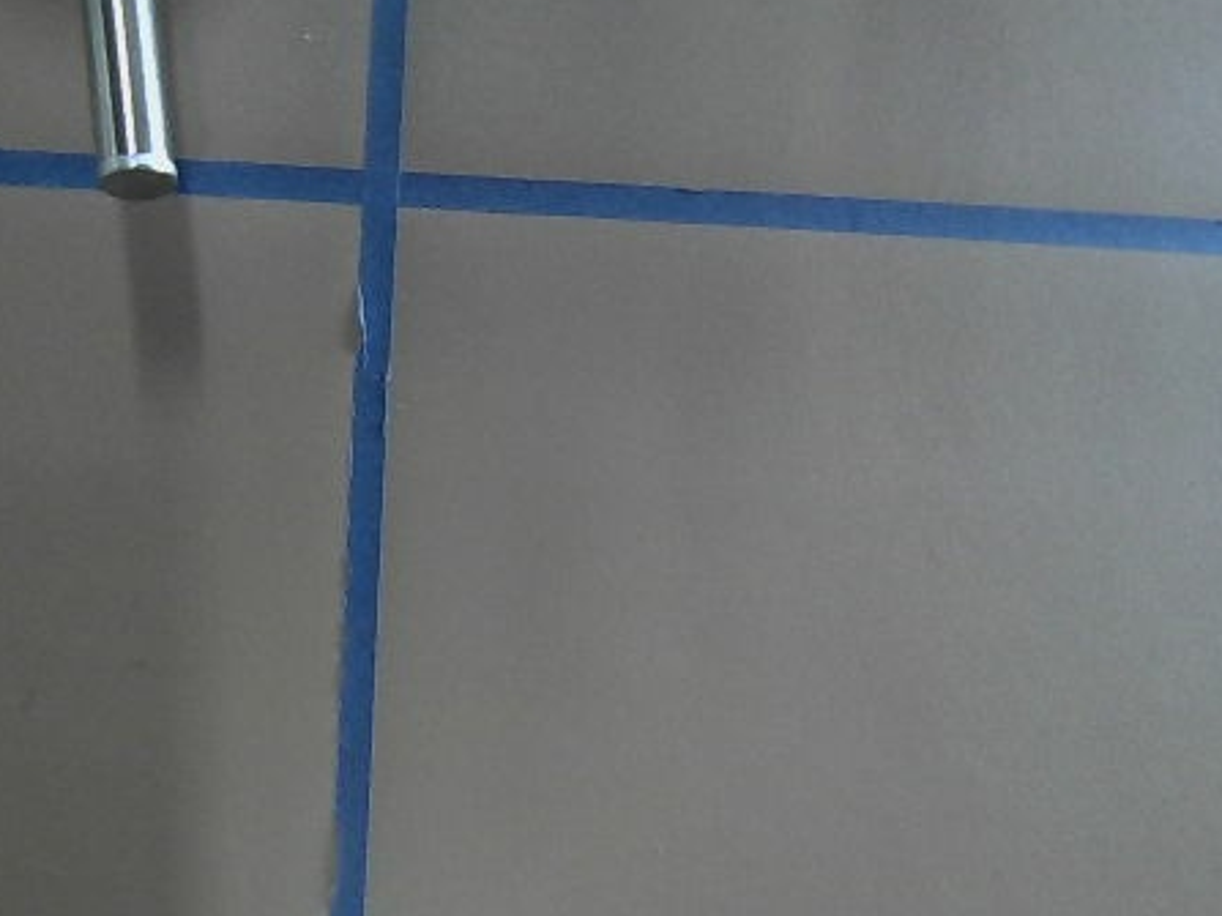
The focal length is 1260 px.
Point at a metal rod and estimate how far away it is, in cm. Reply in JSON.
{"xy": [138, 168], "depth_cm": 29.6}
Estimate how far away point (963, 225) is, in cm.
36.8
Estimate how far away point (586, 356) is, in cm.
36.3
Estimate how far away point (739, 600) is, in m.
0.366
